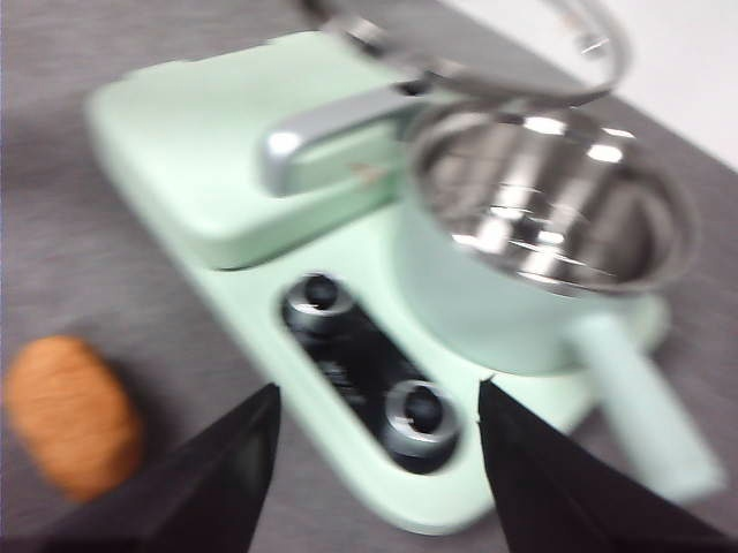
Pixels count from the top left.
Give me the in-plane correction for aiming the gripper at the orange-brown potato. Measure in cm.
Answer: 15.1cm to the left, then 8.9cm down
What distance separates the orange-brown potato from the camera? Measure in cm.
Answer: 26.0cm
